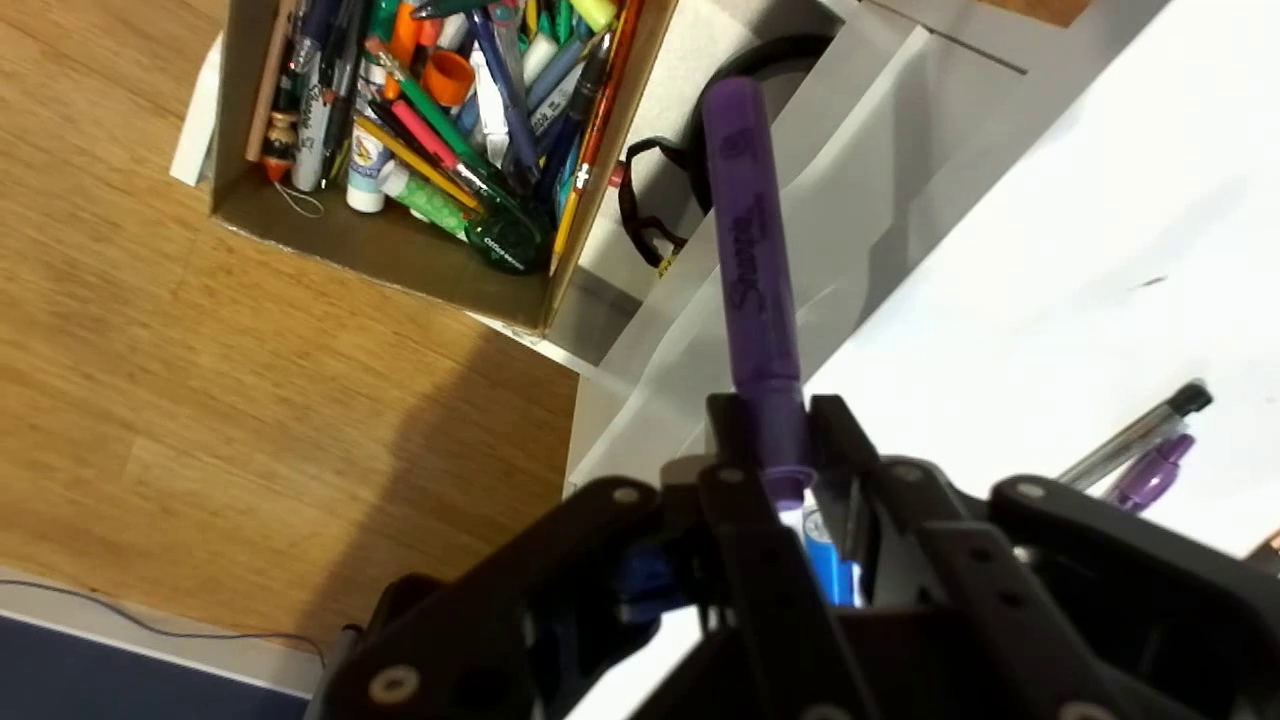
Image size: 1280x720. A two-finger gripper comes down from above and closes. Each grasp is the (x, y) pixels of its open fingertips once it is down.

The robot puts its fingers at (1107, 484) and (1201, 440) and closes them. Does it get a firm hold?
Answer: No

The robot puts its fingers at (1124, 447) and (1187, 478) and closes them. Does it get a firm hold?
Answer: Yes

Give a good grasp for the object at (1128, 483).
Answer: [[1116, 449], [1189, 476]]

